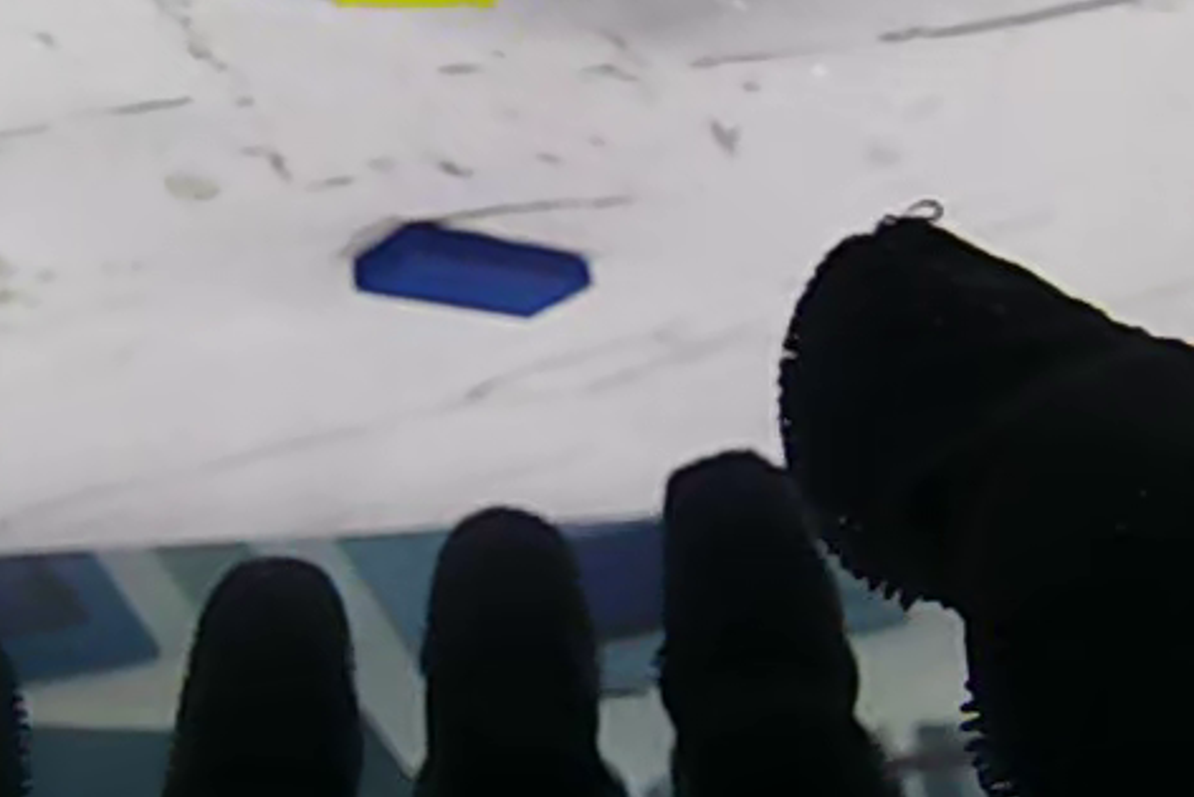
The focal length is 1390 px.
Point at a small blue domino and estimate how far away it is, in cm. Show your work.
Pixel: (431, 264)
Edge pixels: (363, 253), (585, 287)
Span in the image = √((585 - 363)² + (287 - 253)²) = 225 px
Actual span ≈ 4.2 cm
Distance from the camera = focal length · actual span / span in the image = 1390 · 4.2 / 225 = 25.9 cm
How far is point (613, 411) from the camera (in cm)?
35.9
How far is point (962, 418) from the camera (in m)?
0.077
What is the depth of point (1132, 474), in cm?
6.7
